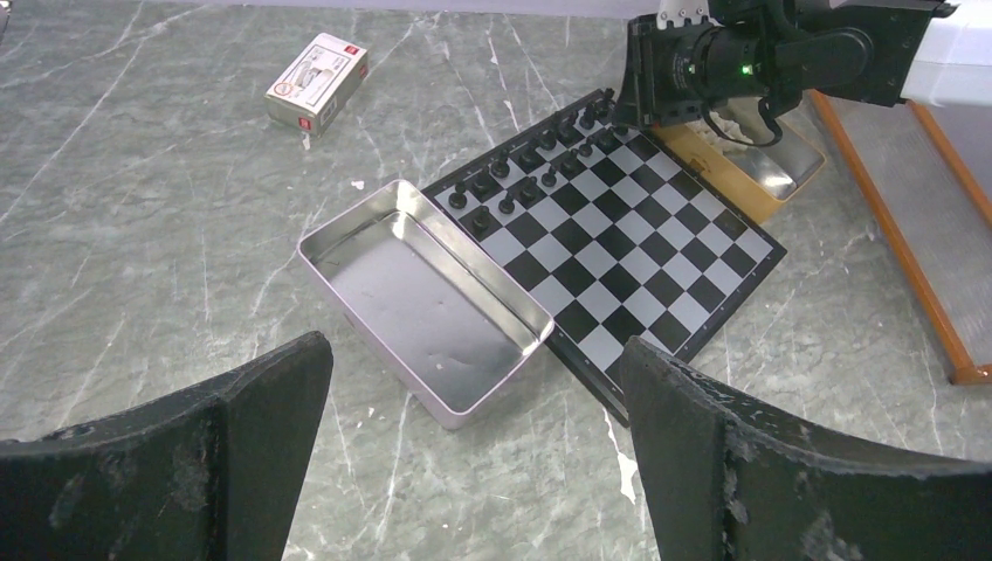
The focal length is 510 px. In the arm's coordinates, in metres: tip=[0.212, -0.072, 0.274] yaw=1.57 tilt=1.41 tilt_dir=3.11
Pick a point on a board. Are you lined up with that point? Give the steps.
Board: at (625, 244)
Where the gripper would land if lowered straight down: (414, 480)
Error right in the picture ~ 0.184 m
Error up in the picture ~ 0.224 m
Picture right, in the arm's axes = (cos(yaw), sin(yaw)) = (cos(1.57), sin(1.57)) = (0.001, 1.000)
Picture up, in the arm's axes = (-sin(yaw), cos(yaw)) = (-1.000, 0.001)
Move = error right * picture right + error up * picture up = 0.184 * (0.001, 1.000) + 0.224 * (-1.000, 0.001) = (-0.224, 0.184) m
Target = tip + move = (0.212, -0.072) + (-0.224, 0.184) = (-0.012, 0.112) m
Distance to move = sqrt((-0.224)**2 + 0.184**2) = 0.290 m
Lined up (within 0.02 m)? 0.290 >= 0.02, so no
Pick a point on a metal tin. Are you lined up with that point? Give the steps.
Metal tin: at (446, 316)
Where the gripper would land if lowered straight down: (414, 480)
Error right in the picture ~ 0.015 m
Error up in the picture ~ 0.135 m
Picture right, in the arm's axes = (cos(yaw), sin(yaw)) = (cos(1.57), sin(1.57)) = (0.001, 1.000)
Picture up, in the arm's axes = (-sin(yaw), cos(yaw)) = (-1.000, 0.001)
Move = error right * picture right + error up * picture up = 0.015 * (0.001, 1.000) + 0.135 * (-1.000, 0.001) = (-0.135, 0.015) m
Target = tip + move = (0.212, -0.072) + (-0.135, 0.015) = (0.077, -0.057) m
Distance to move = sqrt((-0.135)**2 + 0.015**2) = 0.136 m
Lined up (within 0.02 m)? 0.136 >= 0.02, so no
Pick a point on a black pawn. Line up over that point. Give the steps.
Black pawn: at (456, 199)
Where the gripper would land if lowered straight down: (414, 480)
Error right in the picture ~ 0.015 m
Error up in the picture ~ 0.250 m
Picture right, in the arm's axes = (cos(yaw), sin(yaw)) = (cos(1.57), sin(1.57)) = (0.001, 1.000)
Picture up, in the arm's axes = (-sin(yaw), cos(yaw)) = (-1.000, 0.001)
Move = error right * picture right + error up * picture up = 0.015 * (0.001, 1.000) + 0.250 * (-1.000, 0.001) = (-0.250, 0.015) m
Target = tip + move = (0.212, -0.072) + (-0.250, 0.015) = (-0.038, -0.057) m
Distance to move = sqrt((-0.250)**2 + 0.015**2) = 0.250 m
Already lined up (within 0.02 m)? 0.250 >= 0.02, so no
